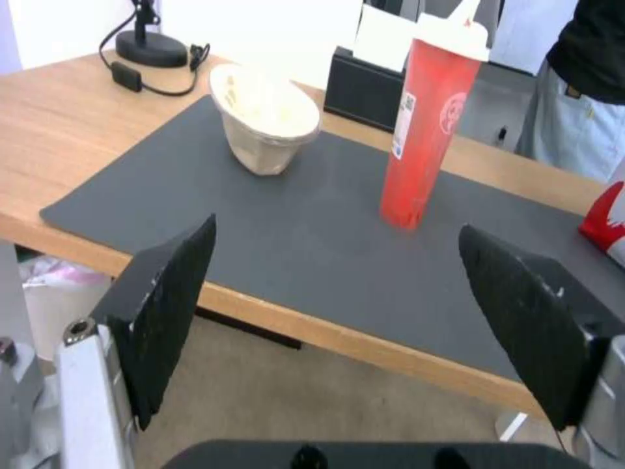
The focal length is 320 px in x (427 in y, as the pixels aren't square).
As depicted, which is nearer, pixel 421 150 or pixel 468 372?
pixel 468 372

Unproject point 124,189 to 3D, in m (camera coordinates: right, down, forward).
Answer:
(-0.199, -0.036, 0.342)

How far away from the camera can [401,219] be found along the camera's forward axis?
1.348 feet

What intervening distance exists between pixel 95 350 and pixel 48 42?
106.8 centimetres

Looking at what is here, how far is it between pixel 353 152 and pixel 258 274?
0.323 meters

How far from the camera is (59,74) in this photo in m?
0.520

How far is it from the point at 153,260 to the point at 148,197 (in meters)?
0.282

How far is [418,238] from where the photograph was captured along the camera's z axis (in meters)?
0.410

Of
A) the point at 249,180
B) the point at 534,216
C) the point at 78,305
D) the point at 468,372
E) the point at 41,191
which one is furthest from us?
the point at 78,305

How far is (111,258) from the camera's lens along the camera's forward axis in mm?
284

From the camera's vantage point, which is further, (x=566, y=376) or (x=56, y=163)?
(x=56, y=163)

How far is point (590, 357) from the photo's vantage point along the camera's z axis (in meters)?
0.076

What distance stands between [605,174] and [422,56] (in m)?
1.131

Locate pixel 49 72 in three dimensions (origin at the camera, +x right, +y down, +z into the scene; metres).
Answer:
(-0.421, -0.196, 0.515)

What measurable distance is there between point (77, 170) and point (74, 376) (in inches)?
14.31

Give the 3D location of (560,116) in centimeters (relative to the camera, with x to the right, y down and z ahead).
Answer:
(87.6, -30.9, 110.9)

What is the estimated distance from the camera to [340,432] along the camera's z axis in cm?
109.9

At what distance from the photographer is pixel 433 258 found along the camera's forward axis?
384 millimetres

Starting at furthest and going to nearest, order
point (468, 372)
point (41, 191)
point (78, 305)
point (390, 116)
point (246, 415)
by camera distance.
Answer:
1. point (246, 415)
2. point (78, 305)
3. point (390, 116)
4. point (41, 191)
5. point (468, 372)

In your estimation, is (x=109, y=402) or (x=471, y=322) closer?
(x=109, y=402)

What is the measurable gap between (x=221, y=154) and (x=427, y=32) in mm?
282

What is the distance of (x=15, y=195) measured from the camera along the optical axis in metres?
0.303

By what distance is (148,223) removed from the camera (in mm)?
315
